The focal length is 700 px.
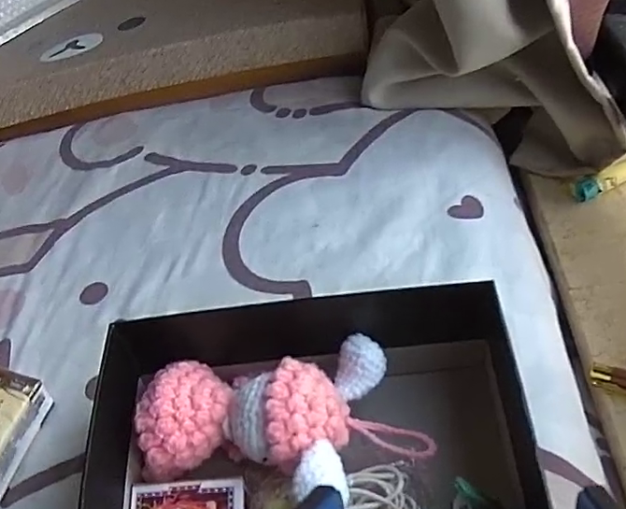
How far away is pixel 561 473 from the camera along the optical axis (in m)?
0.335

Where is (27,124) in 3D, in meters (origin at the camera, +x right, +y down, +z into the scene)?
(-0.284, -0.130, 0.639)

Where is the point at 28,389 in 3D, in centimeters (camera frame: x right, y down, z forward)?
(-17.2, 7.4, 38.5)

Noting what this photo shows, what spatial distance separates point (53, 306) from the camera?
469 mm

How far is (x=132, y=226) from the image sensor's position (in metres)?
0.515

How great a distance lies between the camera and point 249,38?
0.588m

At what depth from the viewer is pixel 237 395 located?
1.084 ft

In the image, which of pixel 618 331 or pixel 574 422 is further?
pixel 618 331

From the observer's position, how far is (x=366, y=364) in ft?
1.121

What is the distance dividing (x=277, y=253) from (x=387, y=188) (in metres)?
0.095

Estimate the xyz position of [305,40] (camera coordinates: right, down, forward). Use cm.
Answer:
(-1.2, -18.5, 58.9)

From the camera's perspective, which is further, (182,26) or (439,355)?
(182,26)

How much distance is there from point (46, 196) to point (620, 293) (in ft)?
1.540

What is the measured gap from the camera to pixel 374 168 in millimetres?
516

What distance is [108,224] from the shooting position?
0.522 metres

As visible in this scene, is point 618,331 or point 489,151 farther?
point 489,151

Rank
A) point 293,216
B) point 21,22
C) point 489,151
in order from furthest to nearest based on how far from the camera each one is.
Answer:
point 21,22
point 489,151
point 293,216

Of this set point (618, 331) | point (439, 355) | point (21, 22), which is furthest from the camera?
point (21, 22)

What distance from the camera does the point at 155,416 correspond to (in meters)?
0.325

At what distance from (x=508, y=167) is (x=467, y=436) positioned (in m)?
0.321

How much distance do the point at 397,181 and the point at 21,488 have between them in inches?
12.91

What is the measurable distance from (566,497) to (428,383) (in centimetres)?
9.4

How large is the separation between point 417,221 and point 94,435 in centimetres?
26.0
